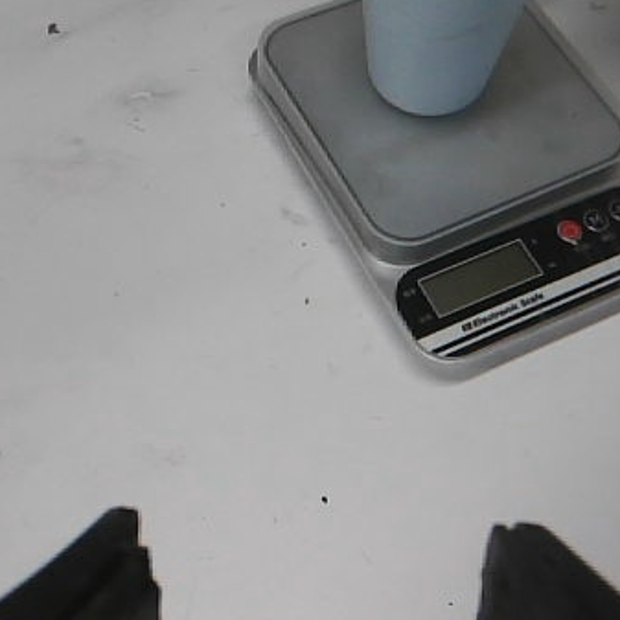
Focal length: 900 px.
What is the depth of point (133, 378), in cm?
39.4
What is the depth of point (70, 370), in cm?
39.5
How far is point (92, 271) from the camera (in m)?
0.418
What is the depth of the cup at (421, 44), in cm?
38.5
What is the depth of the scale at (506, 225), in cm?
44.5
